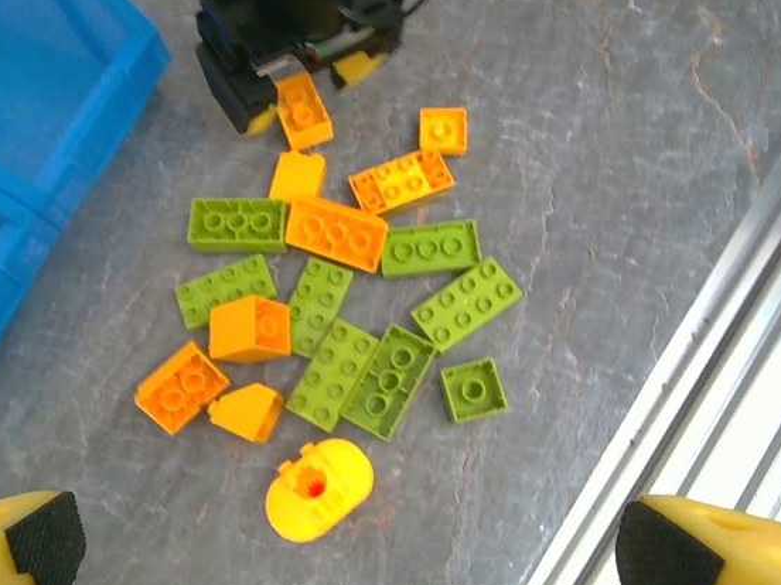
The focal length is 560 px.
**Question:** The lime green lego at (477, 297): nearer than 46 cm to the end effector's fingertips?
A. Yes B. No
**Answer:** A. Yes

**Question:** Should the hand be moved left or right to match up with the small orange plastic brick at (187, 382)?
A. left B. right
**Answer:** A. left

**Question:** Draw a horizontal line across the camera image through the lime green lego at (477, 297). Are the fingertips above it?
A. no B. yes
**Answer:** A. no

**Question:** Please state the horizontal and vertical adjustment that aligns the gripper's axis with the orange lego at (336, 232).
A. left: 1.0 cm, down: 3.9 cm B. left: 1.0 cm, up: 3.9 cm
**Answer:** A. left: 1.0 cm, down: 3.9 cm

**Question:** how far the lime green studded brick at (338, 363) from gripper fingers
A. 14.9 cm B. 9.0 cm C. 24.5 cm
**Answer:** C. 24.5 cm

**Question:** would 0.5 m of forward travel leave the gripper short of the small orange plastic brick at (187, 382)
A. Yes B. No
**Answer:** B. No

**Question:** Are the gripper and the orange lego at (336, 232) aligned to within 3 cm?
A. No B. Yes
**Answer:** A. No

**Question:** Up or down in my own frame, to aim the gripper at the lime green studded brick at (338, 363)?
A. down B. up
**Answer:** A. down

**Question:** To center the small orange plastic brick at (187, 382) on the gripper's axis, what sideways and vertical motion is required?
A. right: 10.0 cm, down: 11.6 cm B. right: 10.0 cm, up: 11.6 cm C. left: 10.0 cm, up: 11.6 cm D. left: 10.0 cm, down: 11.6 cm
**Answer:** D. left: 10.0 cm, down: 11.6 cm

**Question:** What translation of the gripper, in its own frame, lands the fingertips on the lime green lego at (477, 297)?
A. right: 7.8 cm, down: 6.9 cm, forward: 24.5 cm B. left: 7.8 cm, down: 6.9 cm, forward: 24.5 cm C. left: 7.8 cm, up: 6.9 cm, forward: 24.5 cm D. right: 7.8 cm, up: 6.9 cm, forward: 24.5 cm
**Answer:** A. right: 7.8 cm, down: 6.9 cm, forward: 24.5 cm

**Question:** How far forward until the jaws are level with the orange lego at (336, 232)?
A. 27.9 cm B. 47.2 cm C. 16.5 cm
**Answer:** A. 27.9 cm

